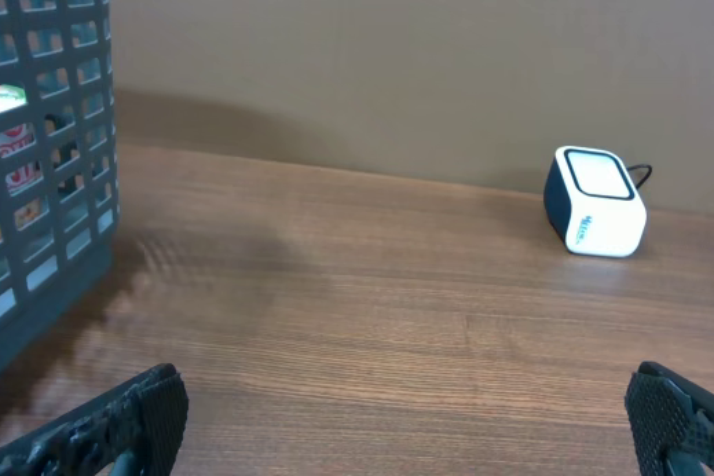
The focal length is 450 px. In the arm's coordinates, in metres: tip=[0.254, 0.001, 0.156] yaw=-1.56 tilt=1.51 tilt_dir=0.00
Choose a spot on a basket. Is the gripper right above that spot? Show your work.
Basket: pixel (43, 168)
Where the gripper would land: below the image
Error right in the image ≈ -0.212 m
Error up in the image ≈ 0.180 m
Image right, in the arm's axes = (cos(yaw), sin(yaw)) = (cos(-1.56), sin(-1.56)) = (0.011, -1.000)
Image up, in the arm's axes = (-sin(yaw), cos(yaw)) = (1.000, 0.011)
Move = error right × image right + error up × image up = -0.212 × (0.011, -1.000) + 0.180 × (1.000, 0.011) = (0.178, 0.214) m
Target = tip + move = (0.254, 0.001) + (0.178, 0.214) = (0.432, 0.215) m
Distance to move = √(0.178² + 0.214²) = 0.278 m
Lined up (within 0.02 m)? 0.278 ≥ 0.02, so no
